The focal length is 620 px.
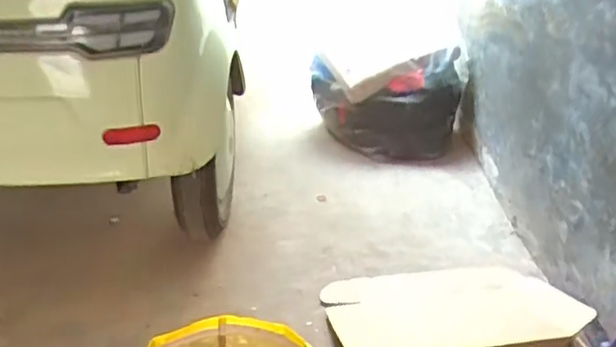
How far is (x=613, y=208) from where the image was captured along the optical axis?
1036 mm

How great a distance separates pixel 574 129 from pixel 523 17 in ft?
1.065

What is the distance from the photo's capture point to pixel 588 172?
1.135 meters

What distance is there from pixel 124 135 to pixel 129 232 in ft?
1.640

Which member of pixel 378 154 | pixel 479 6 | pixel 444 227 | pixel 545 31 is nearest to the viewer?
pixel 545 31

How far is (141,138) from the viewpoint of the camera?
1106 mm

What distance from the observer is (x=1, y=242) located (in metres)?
1.333

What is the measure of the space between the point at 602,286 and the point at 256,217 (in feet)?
2.479

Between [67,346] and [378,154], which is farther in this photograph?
[378,154]

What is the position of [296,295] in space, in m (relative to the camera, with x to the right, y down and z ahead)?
(-0.023, 0.240, 1.216)

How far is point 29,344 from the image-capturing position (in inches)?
42.94

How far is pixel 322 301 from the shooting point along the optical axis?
4.004ft

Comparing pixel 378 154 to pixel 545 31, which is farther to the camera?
pixel 378 154

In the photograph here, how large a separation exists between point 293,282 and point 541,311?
481 mm

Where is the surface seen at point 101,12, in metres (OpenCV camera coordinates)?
(-0.341, -0.265, 1.022)

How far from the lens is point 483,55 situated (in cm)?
175.4

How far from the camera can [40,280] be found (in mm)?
1488

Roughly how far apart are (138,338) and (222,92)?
616mm

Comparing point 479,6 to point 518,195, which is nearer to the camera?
point 518,195

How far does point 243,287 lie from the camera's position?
122.9 cm

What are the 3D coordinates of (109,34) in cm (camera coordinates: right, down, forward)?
(-32.8, -22.9, 102.4)

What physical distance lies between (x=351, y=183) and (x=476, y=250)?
36.0cm

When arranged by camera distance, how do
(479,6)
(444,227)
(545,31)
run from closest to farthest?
(545,31), (444,227), (479,6)
